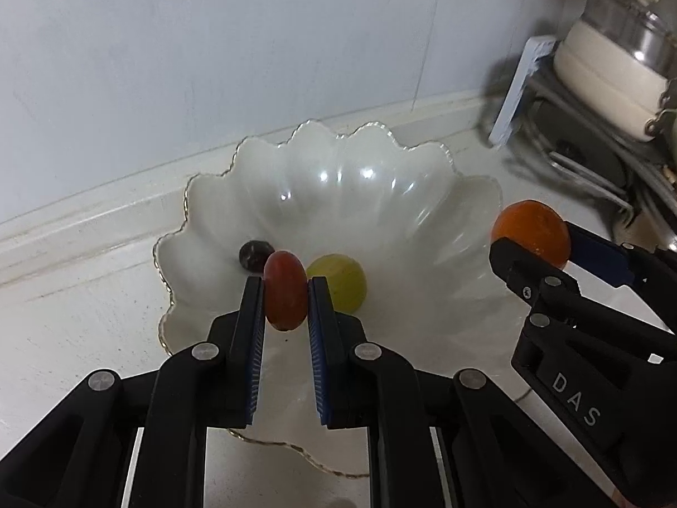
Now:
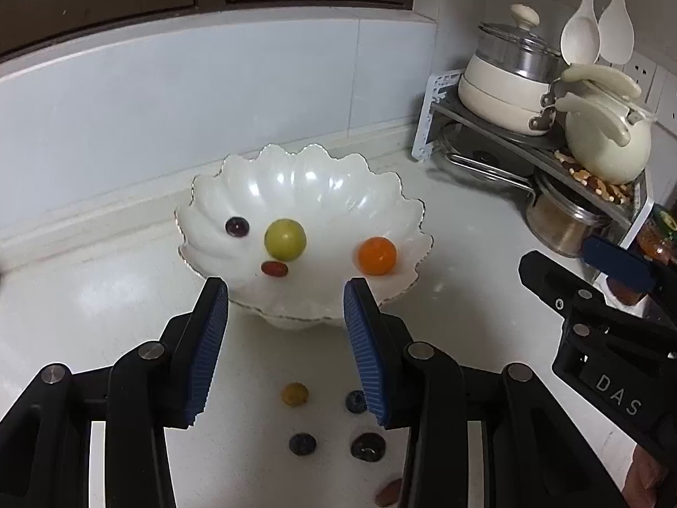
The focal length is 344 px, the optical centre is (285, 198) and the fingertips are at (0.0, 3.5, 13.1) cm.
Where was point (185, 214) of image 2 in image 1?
[173, 242]
